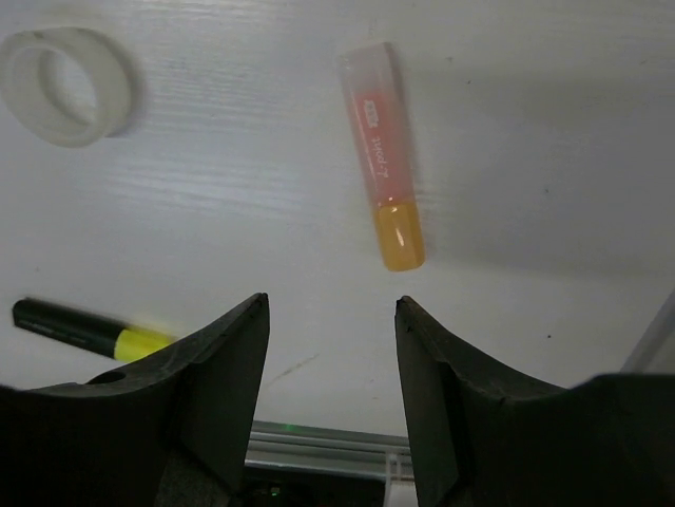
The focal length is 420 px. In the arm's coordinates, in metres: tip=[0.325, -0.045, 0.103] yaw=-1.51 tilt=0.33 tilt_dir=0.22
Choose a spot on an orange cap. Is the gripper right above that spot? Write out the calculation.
Orange cap: pixel (397, 222)
Where the gripper would land: (346, 198)
Offset right in the image ≈ 0.027 m
Offset up in the image ≈ -0.006 m
Image right, in the arm's axes = (cos(yaw), sin(yaw)) = (cos(-1.51), sin(-1.51)) = (0.061, -0.998)
Image up, in the arm's axes = (-sin(yaw), cos(yaw)) = (0.998, 0.061)
Move = offset right × image right + offset up × image up = 0.027 × (0.061, -0.998) + (-0.006) × (0.998, 0.061) = (-0.004, -0.027) m
Goal = tip + move = (0.325, -0.045) + (-0.004, -0.027) = (0.321, -0.072) m
Distance to move = √((-0.004)² + (-0.027)²) = 0.027 m
Lined up (within 0.02 m)? 0.027 ≥ 0.02, so no
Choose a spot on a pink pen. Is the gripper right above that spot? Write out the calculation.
Pink pen: pixel (366, 69)
Where the gripper would land: (346, 198)
Offset right in the image ≈ 0.010 m
Offset up in the image ≈ 0.066 m
Image right, in the arm's axes = (cos(yaw), sin(yaw)) = (cos(-1.51), sin(-1.51)) = (0.061, -0.998)
Image up, in the arm's axes = (-sin(yaw), cos(yaw)) = (0.998, 0.061)
Move = offset right × image right + offset up × image up = 0.010 × (0.061, -0.998) + 0.066 × (0.998, 0.061) = (0.066, -0.006) m
Goal = tip + move = (0.325, -0.045) + (0.066, -0.006) = (0.391, -0.051) m
Distance to move = √(0.066² + (-0.006)²) = 0.066 m
Lined up (within 0.02 m)? 0.066 ≥ 0.02, so no
